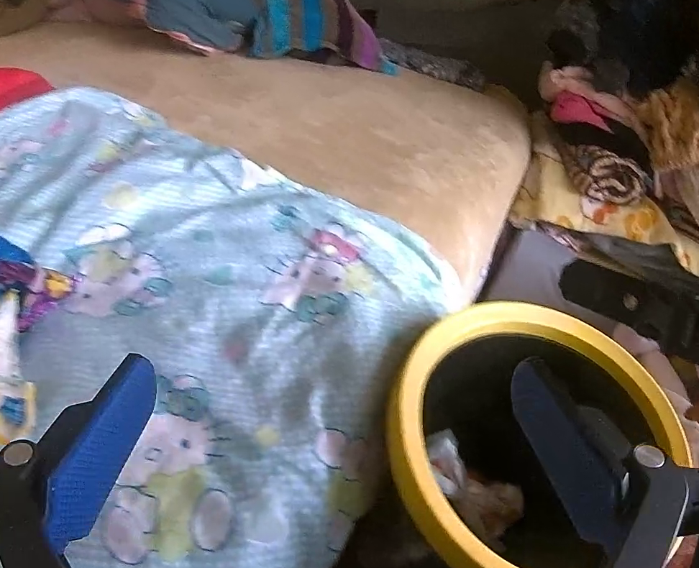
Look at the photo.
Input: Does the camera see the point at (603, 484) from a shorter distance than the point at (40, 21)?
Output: yes
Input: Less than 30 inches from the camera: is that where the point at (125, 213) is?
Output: yes
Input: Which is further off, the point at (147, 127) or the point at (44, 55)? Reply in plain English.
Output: The point at (44, 55) sits farther back.
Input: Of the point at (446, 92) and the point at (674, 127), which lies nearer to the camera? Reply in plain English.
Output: The point at (674, 127) sits closer.
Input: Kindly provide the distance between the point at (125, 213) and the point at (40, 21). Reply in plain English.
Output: They're about 53.6 inches apart.
